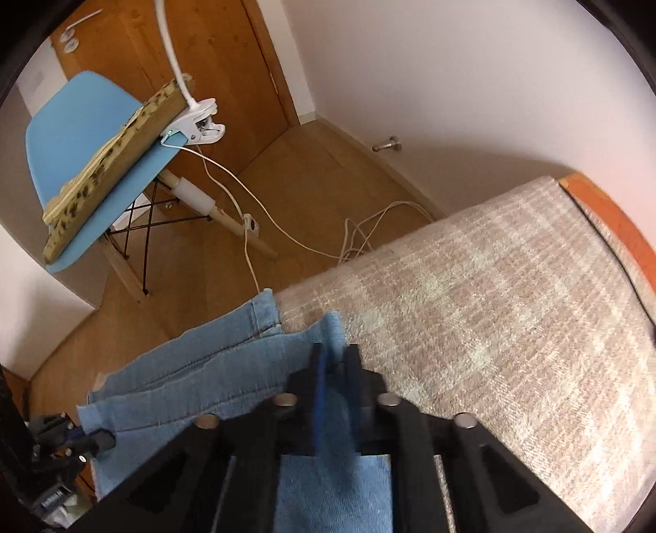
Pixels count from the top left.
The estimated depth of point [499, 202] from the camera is 0.170 m.
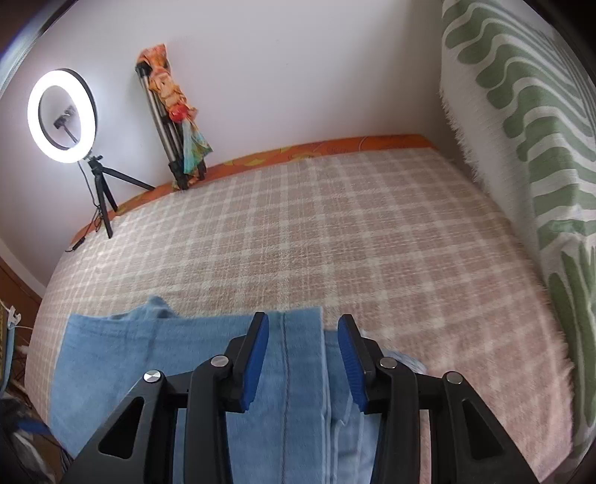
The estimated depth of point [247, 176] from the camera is 0.390 m.
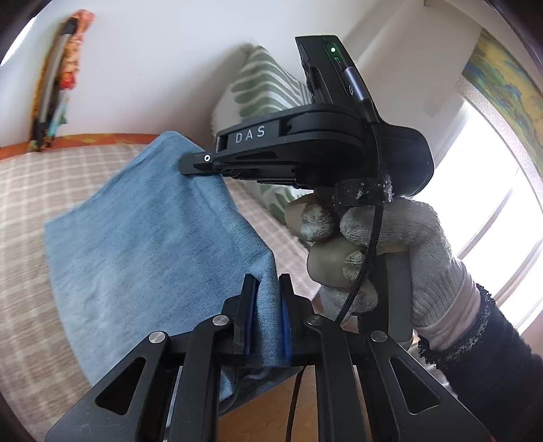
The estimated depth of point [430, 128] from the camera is 1.250 m.
